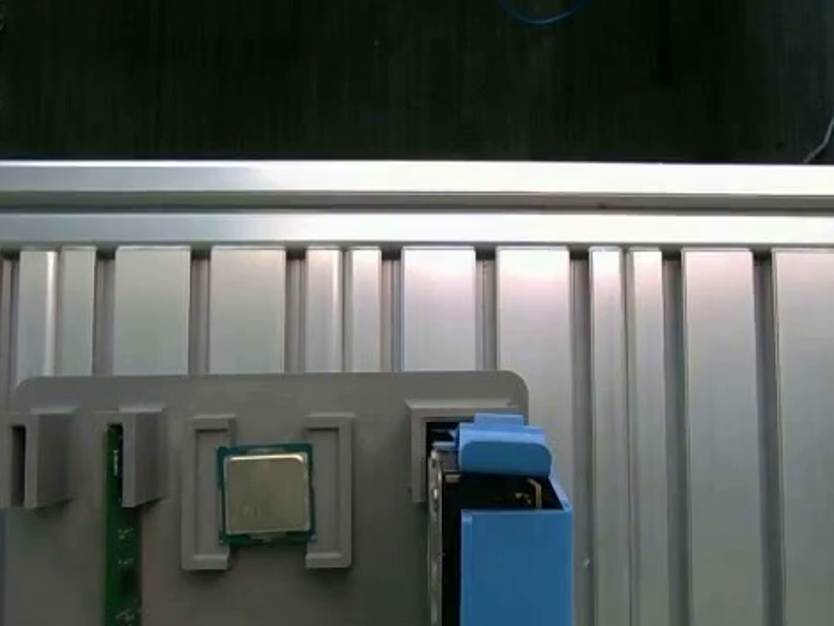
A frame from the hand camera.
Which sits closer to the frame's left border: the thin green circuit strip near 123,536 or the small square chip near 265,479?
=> the thin green circuit strip
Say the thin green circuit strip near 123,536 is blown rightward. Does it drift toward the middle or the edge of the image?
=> the middle
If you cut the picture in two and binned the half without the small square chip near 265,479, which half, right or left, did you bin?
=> right
